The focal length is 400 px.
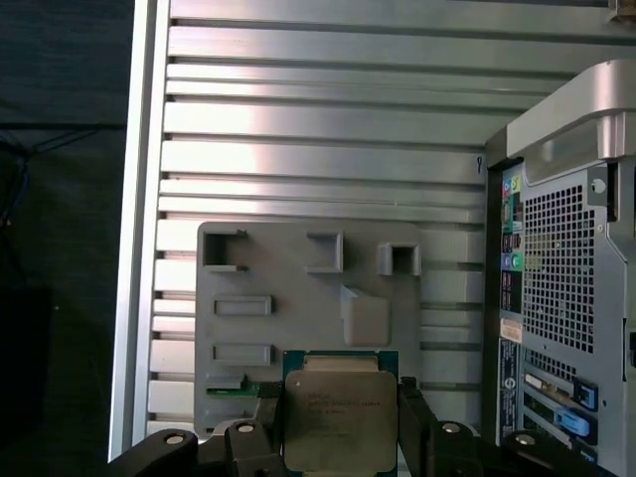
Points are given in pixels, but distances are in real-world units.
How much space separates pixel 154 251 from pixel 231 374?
14.2 centimetres

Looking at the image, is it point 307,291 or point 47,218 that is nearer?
point 307,291

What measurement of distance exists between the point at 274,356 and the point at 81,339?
3.649 feet

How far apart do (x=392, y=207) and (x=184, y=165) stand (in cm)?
21.3

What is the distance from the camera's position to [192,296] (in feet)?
1.287

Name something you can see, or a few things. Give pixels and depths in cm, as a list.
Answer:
- cpu (340, 423): 14.8 cm
- slatted metal desk (319, 129): 39.9 cm
- grey tray (297, 328): 38.3 cm

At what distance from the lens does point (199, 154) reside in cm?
39.7

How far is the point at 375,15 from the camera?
40.5 centimetres

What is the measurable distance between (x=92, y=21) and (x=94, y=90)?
0.240m

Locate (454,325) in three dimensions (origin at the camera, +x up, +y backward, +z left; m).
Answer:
(-0.082, -0.392, -0.138)

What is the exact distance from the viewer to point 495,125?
15.70 inches

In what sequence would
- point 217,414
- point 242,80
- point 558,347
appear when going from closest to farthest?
point 558,347, point 217,414, point 242,80

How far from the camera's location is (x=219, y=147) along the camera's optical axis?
39.8 centimetres

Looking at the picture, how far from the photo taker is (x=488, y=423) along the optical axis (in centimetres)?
37.4

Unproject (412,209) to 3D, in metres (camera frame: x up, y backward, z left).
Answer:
(0.033, -0.395, -0.097)

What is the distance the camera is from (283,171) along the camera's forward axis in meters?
0.397

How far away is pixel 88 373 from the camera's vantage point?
1.221 metres

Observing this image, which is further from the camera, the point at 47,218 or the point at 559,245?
the point at 47,218
